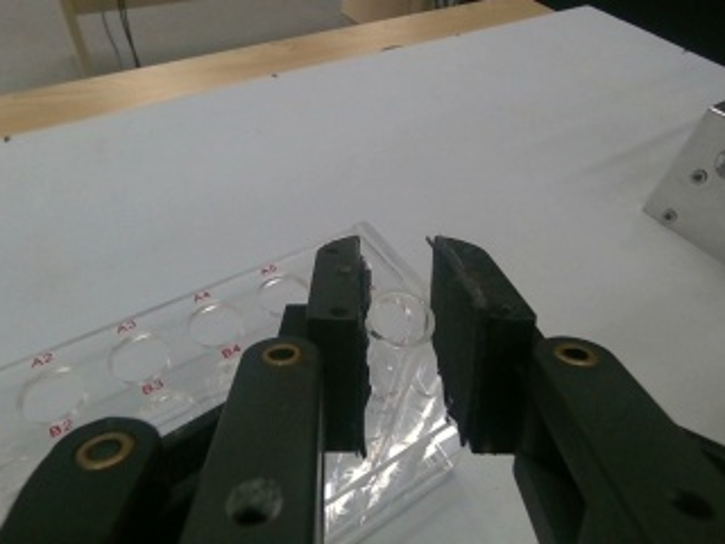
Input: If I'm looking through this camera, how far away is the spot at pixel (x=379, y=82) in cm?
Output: 41.1 centimeters
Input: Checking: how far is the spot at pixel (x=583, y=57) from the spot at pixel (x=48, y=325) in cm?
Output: 49.4 centimeters
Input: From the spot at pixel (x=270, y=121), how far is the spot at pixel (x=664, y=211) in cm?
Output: 26.9 centimeters
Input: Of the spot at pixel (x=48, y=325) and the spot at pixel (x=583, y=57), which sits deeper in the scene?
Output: The spot at pixel (x=583, y=57)
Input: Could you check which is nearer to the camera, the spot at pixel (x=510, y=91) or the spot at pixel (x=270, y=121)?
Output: The spot at pixel (x=270, y=121)
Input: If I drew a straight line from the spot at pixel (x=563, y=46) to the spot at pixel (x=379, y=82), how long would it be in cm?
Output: 20.8 centimeters
